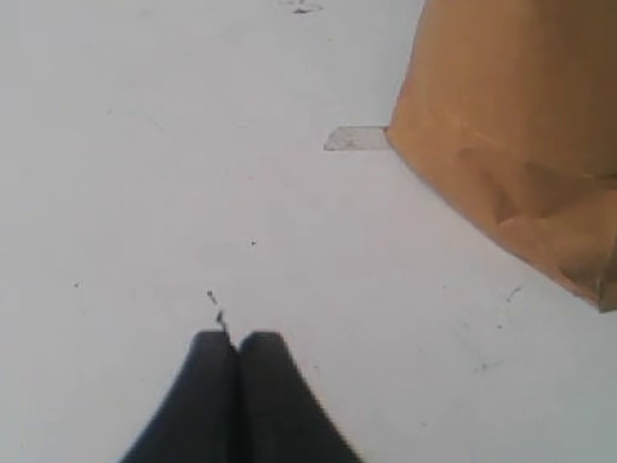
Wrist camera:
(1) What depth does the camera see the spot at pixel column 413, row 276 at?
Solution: 34.7 cm
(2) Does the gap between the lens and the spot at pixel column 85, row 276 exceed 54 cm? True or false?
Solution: false
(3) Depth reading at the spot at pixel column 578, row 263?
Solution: 33.8 cm
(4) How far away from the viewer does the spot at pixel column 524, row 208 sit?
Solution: 34.0 cm
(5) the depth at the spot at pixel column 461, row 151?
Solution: 34.6 cm
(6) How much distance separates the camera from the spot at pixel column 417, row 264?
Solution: 35.3 cm
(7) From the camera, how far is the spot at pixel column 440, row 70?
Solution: 34.4 cm
